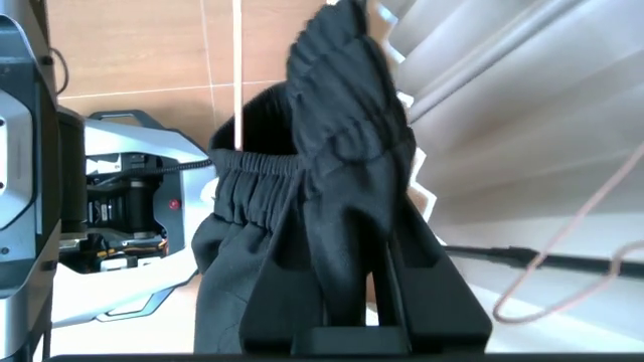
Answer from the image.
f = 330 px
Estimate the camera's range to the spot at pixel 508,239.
95.2 centimeters

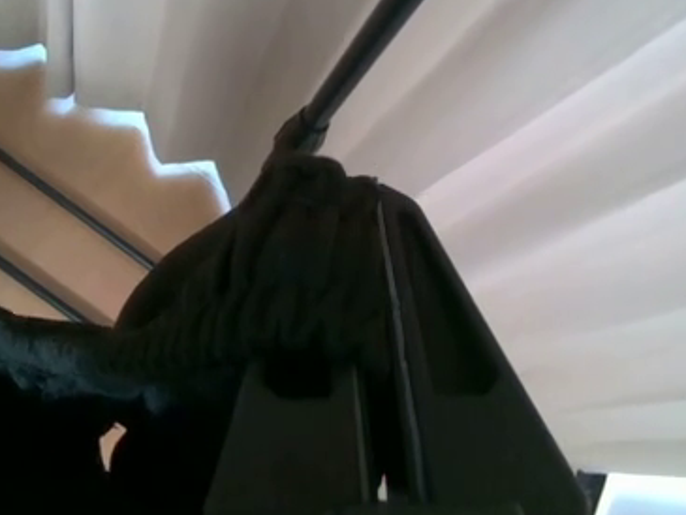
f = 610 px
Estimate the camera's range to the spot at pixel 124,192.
116.7 centimeters

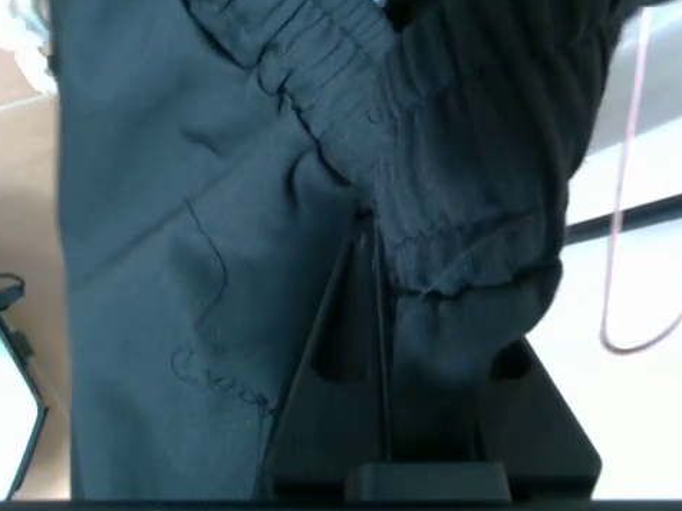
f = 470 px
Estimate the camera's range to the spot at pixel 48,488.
89.9 centimeters

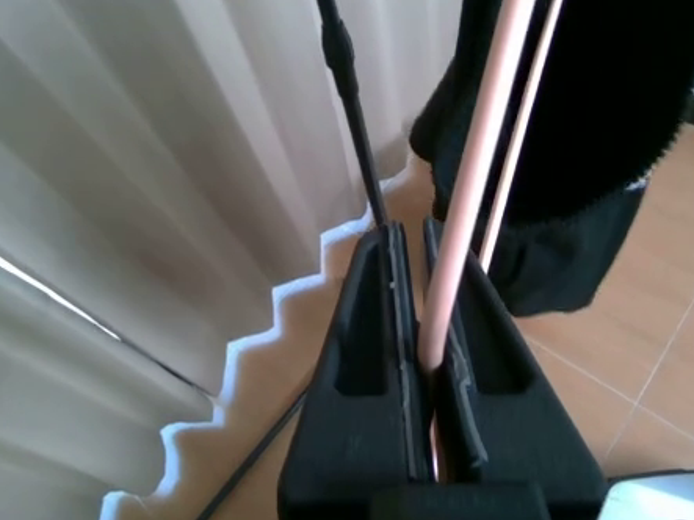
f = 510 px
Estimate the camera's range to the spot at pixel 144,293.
89.8 centimeters

